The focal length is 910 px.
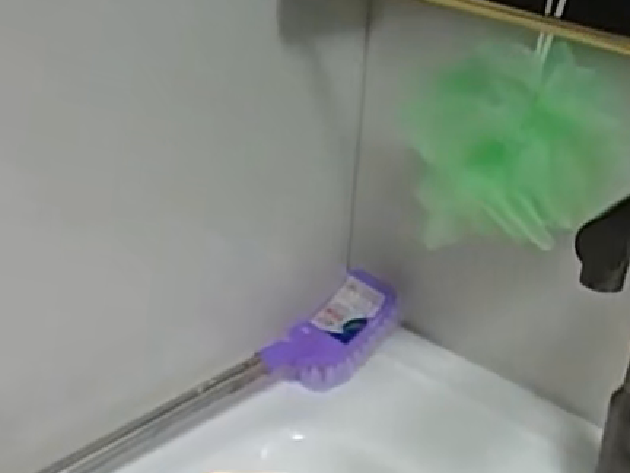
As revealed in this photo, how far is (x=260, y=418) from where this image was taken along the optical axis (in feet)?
2.329

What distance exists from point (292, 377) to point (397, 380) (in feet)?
0.291

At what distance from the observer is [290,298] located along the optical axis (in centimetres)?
82.7

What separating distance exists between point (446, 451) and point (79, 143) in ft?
1.251

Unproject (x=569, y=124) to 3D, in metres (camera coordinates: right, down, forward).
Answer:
(0.157, -0.069, 0.558)

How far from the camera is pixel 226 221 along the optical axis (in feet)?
2.618

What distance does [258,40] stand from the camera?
0.659m

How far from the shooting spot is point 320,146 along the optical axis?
736mm

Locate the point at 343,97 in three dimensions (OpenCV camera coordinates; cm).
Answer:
(2.2, -10.4, 69.4)

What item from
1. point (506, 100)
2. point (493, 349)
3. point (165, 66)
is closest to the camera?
point (506, 100)

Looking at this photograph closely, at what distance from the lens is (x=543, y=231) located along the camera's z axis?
1.899ft

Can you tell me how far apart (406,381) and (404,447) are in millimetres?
76

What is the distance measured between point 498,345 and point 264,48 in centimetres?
31.4

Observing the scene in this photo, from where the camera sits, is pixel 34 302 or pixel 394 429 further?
pixel 34 302

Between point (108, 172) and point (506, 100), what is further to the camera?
point (108, 172)

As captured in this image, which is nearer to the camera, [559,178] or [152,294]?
[559,178]

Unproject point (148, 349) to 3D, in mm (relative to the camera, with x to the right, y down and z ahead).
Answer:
(-152, 104, 852)

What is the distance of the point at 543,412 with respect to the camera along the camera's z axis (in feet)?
2.340

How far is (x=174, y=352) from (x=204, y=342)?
0.098 ft

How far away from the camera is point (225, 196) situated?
784 mm

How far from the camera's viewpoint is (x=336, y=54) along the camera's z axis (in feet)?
2.168

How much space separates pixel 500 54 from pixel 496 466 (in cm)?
29.9

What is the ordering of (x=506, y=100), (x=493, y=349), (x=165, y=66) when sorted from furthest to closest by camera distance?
1. (x=493, y=349)
2. (x=165, y=66)
3. (x=506, y=100)
